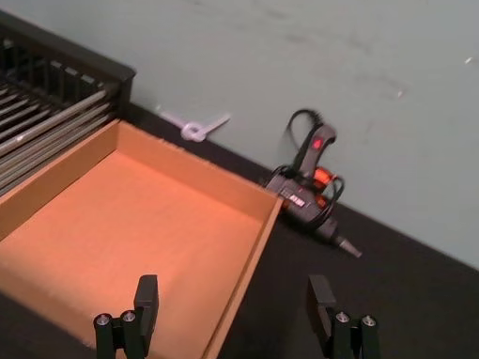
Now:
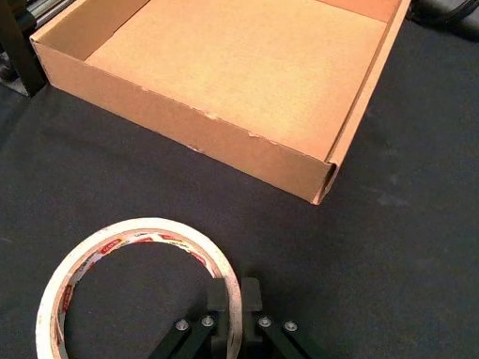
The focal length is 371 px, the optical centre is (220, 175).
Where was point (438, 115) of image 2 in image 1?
[294, 311]
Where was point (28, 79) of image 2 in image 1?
out of view
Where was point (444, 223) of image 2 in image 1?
out of view
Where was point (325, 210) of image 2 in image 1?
out of view
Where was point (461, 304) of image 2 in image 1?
out of view
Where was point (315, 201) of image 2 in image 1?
out of view
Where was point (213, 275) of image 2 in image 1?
out of view
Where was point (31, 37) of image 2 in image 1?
out of view
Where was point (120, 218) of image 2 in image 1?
out of view
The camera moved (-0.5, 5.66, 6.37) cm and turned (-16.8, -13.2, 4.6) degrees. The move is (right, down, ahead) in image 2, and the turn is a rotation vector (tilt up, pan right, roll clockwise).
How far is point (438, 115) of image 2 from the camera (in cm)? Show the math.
In image 1: (294, 311)
Lens distortion: small
With the camera's turn undone = (294, 311) rotated by (16.8, 13.2, -4.6) degrees = (389, 192)
Parallax in y = 192 - 115 = 77 px
Pixels from centre = 192 - 175 = 17 px
Depth = (focal length * move down - pixels from centre * move ahead) / parallax = (371 * 5.66 - 17 * 6.37) / 77 = (2099.86 - 108.29) / 77 = 1991.57 / 77 = 25.9 cm
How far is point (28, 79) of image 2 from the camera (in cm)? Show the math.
In image 1: out of view, so can't triangulate
Estimated depth ≈ 24.0 cm
